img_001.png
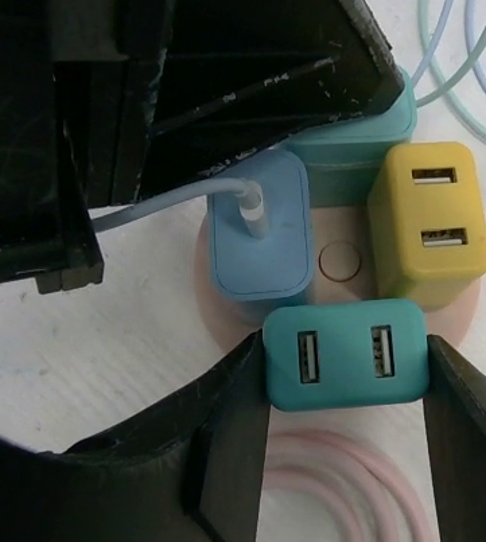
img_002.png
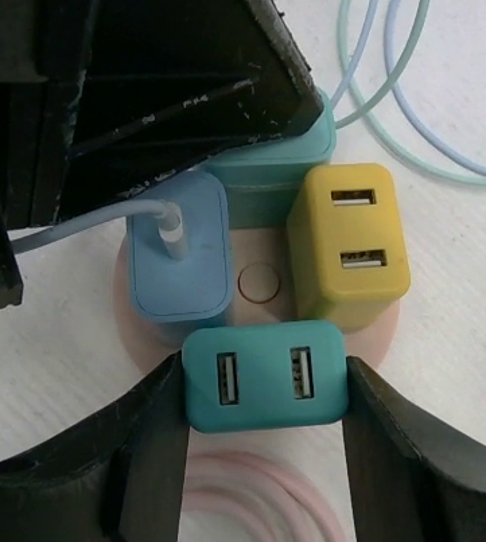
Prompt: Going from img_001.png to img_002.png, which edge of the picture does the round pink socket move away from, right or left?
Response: Right

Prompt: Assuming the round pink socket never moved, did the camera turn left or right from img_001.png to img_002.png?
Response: Right

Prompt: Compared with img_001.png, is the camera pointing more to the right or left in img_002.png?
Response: Right

